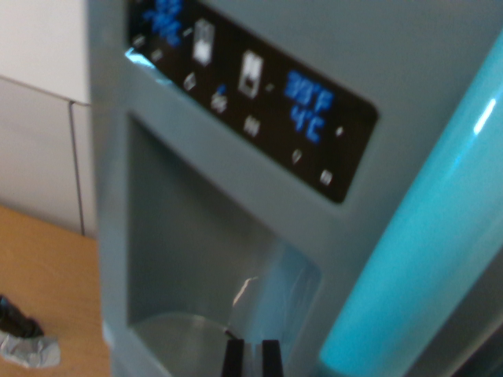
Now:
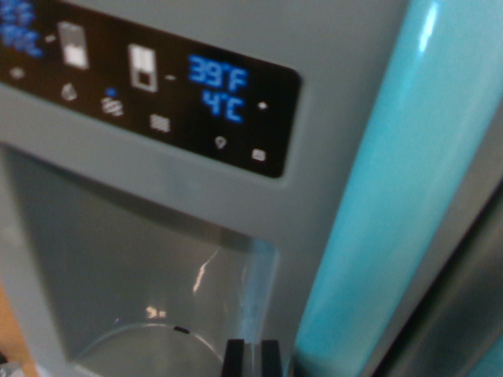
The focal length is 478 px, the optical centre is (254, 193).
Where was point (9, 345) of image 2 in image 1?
[47, 321]
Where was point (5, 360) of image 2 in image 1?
[42, 333]
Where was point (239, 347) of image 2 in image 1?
on the gripper
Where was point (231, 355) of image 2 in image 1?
on the gripper
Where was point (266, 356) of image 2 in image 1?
on the gripper
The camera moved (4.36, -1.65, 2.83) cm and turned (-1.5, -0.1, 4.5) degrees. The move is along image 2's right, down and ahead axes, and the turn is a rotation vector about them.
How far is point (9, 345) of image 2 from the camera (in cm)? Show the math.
Same point in image 1: (47, 321)
Lens distortion: small
Without the rotation = (47, 321) rotated by (1.5, 0.1, -4.5) degrees = (60, 323)
Parallax in x = 60 − 9 = 51 px
Pixels from centre = 60 − 254 = -194 px
Depth = (focal length × move right − pixels from centre × move ahead) ÷ parallax = (478 × 4.36 − (-194) × 2.83) ÷ 51 = (2084.08 − (-549.02)) ÷ 51 = 2633.1 ÷ 51 = 51.6 cm
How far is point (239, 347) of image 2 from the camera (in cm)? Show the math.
Same point in image 1: it moves with the camera, so can't triangulate
Depth by eye ≈ 14.0 cm
